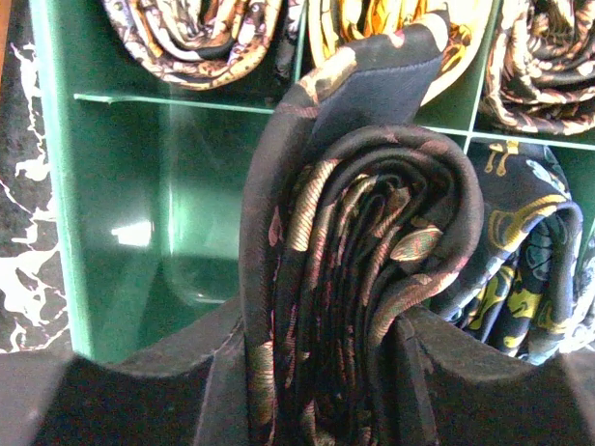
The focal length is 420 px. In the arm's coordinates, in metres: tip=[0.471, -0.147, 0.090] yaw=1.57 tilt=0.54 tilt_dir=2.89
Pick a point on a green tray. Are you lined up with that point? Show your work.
Green tray: pixel (152, 141)
Spot straight below the gripper: (326, 281)
Offset right in the image: about -0.067 m
Offset up in the image: about 0.043 m
Image right, in the arm's axes = (cos(yaw), sin(yaw)) = (cos(1.57), sin(1.57)) = (0.001, 1.000)
Image up, in the arm's axes = (-sin(yaw), cos(yaw)) = (-1.000, 0.001)
Move = offset right * image right + offset up * image up = -0.067 * (0.001, 1.000) + 0.043 * (-1.000, 0.001) = (-0.043, -0.067) m
Goal = tip + move = (0.471, -0.147) + (-0.043, -0.067) = (0.428, -0.214) m
Distance to move = sqrt((-0.043)^2 + (-0.067)^2) = 0.080 m
Lined up (within 0.02 m)? 0.080 >= 0.02, so no
